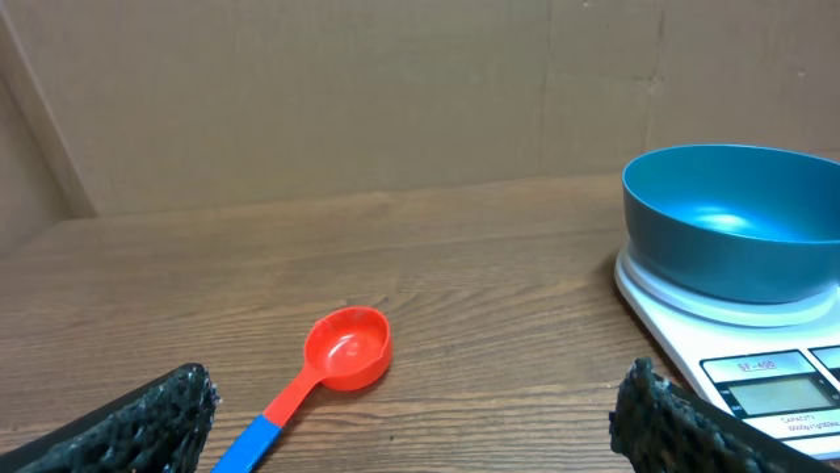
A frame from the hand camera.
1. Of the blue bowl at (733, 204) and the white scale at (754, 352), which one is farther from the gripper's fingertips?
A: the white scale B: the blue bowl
B
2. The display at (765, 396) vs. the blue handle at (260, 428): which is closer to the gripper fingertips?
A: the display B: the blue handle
B
